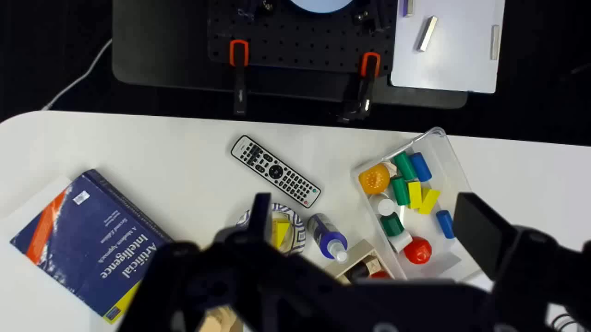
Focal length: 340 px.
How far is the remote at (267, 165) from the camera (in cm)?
74.3
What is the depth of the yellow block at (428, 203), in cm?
79.8
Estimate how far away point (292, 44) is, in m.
0.609
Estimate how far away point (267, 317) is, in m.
0.098
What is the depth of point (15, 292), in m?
0.664
